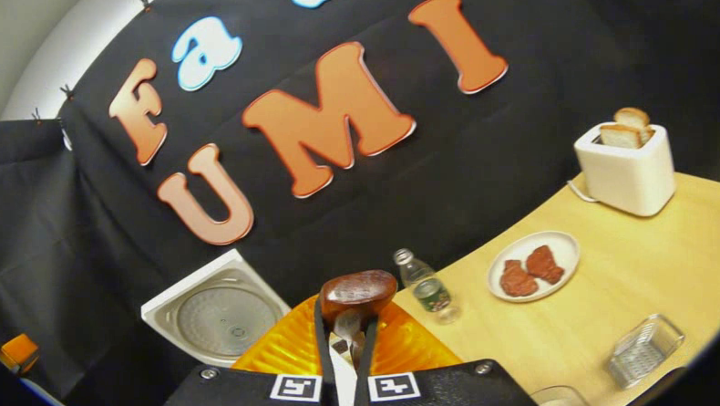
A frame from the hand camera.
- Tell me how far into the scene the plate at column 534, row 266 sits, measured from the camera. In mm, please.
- 505mm
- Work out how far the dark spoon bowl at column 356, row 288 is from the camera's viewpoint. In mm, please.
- 117mm
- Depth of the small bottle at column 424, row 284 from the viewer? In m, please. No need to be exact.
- 0.57m
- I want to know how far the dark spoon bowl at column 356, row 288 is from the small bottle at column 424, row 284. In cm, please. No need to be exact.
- 49cm
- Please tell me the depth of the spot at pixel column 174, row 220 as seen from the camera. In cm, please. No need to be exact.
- 90cm
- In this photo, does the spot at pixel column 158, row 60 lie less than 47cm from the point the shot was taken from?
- no
